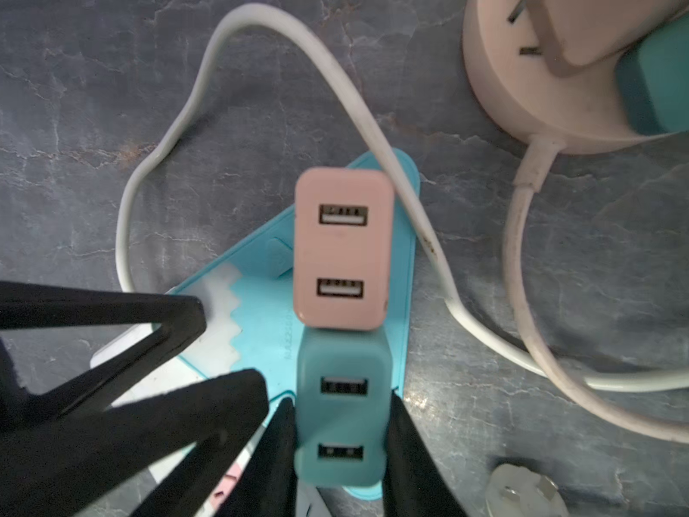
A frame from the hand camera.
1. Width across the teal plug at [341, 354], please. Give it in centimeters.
2.5 cm
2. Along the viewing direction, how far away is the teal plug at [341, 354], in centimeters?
7.6 cm
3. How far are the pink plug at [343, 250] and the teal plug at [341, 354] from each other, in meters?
0.025 m
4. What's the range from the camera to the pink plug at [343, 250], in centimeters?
7.6 cm
